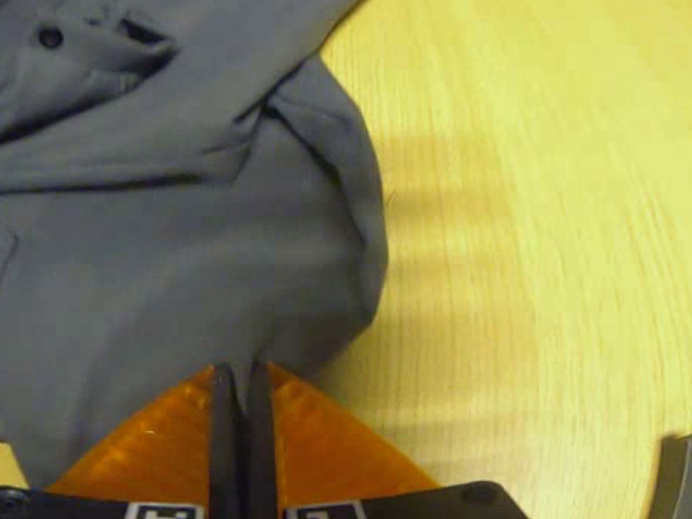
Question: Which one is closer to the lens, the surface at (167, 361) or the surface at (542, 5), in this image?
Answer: the surface at (167, 361)

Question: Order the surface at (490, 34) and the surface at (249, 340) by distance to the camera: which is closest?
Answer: the surface at (249, 340)

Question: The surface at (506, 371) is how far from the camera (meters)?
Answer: 0.184 meters

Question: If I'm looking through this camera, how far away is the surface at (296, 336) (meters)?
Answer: 0.190 meters

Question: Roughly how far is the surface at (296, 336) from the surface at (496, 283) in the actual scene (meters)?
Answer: 0.087 meters

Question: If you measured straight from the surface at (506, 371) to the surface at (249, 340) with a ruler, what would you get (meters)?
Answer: 0.102 meters

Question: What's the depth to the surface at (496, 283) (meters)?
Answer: 0.202 meters

